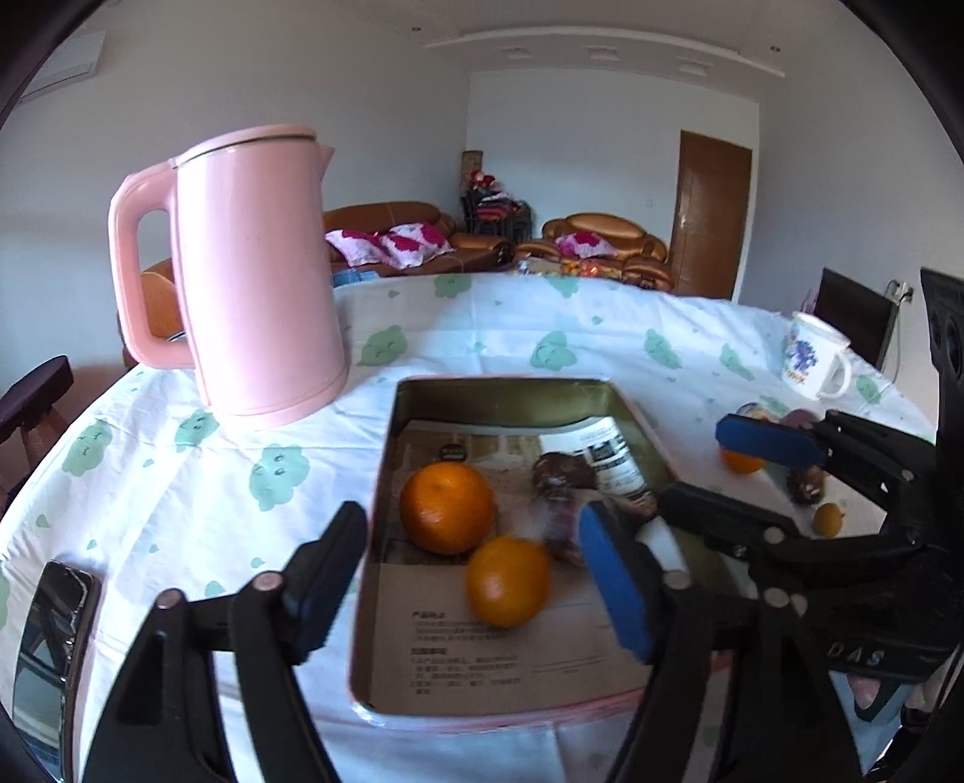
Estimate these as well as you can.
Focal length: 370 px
the orange at (446,506) depth estimate:
0.162 meters.
the orange at (446,506) aperture needed:
0.045 meters.
the tall pink kettle at (239,199) distance from the orange at (446,506):
0.235 meters.
the tall pink kettle camera distance:
0.179 meters.
